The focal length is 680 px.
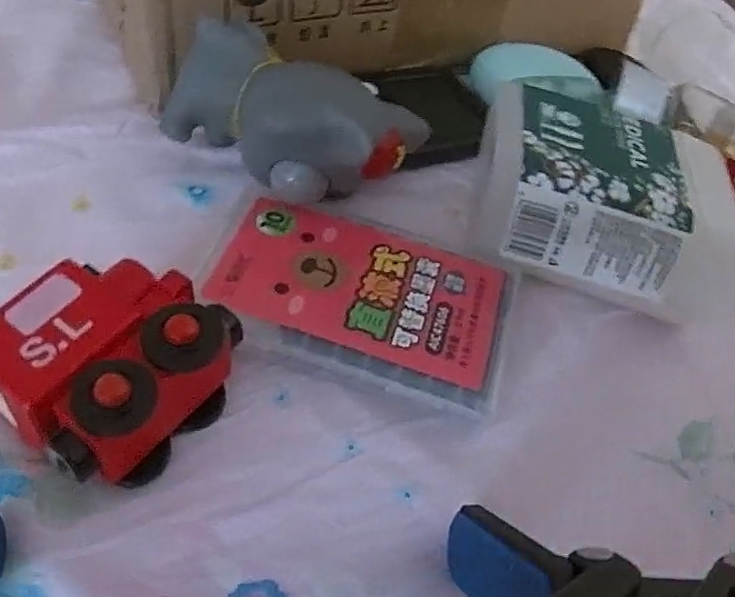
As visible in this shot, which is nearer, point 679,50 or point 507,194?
point 507,194

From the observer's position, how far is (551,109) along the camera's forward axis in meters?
0.205

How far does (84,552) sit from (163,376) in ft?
0.144

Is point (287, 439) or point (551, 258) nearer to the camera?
point (287, 439)

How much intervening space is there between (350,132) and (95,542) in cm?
12.1

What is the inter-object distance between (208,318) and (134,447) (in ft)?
0.109

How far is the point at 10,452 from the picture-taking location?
5.56 inches

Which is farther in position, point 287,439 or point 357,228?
point 357,228

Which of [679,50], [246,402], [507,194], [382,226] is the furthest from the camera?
[679,50]

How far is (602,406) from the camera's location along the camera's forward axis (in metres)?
0.185

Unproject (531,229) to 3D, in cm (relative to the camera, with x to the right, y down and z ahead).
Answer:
(4.8, -2.0, 19.0)

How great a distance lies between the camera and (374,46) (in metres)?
0.254

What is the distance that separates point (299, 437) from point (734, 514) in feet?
0.422

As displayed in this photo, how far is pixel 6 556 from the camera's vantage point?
126 mm

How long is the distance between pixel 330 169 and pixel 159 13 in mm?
81

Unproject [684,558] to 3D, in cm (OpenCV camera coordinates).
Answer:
(8.8, 6.6, 15.8)

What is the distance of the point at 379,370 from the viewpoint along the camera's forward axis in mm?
171

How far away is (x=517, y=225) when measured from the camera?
191 mm

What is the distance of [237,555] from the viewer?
0.461 feet

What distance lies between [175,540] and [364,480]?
1.85 inches

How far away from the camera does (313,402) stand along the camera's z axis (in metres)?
0.170

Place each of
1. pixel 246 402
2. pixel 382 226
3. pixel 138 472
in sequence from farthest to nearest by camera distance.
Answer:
pixel 382 226 > pixel 246 402 > pixel 138 472

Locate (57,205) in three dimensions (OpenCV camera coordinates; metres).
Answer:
(-0.097, -0.031, 0.198)
